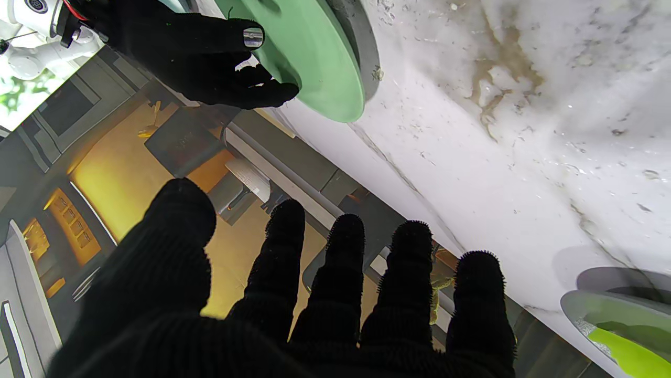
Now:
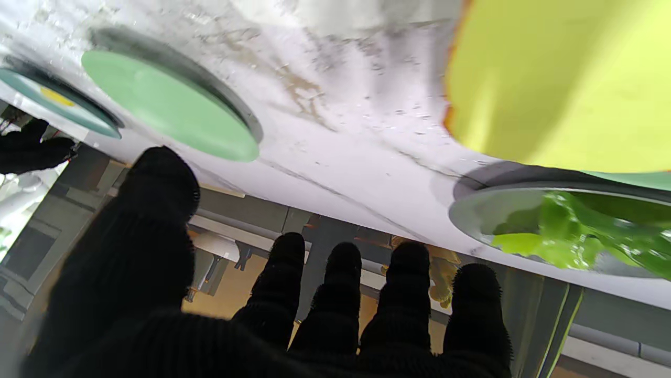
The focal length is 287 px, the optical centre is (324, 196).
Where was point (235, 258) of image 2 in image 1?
[264, 198]
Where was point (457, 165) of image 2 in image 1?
[646, 258]
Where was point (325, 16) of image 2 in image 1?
out of view
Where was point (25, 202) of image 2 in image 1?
[74, 52]
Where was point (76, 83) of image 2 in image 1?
out of view
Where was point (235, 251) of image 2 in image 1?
[266, 191]
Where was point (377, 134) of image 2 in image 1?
[563, 174]
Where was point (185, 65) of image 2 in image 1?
out of view
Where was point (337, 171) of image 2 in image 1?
[442, 174]
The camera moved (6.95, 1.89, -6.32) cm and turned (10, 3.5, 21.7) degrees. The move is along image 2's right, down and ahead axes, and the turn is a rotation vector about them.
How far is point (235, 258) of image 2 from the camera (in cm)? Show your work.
In image 1: (264, 198)
Lens distortion: small
With the camera's turn undone = (264, 198) rotated by (-10, -3.5, -21.7) degrees = (259, 274)
Parallax in x = 259 - 235 = 24 px
Pixels from centre = 259 - 324 = -65 px
Depth = (focal length · move right - pixels from centre · move ahead) / parallax = (287 · 6.95 - (-65) · (-6.32)) / 24 = (1994.65 - 410.8) / 24 = 1583.85 / 24 = 66.0 cm
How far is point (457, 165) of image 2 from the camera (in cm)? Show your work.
In image 1: (646, 258)
Lens distortion: too large to triangulate
Depth by eye ≈ 22.5 cm
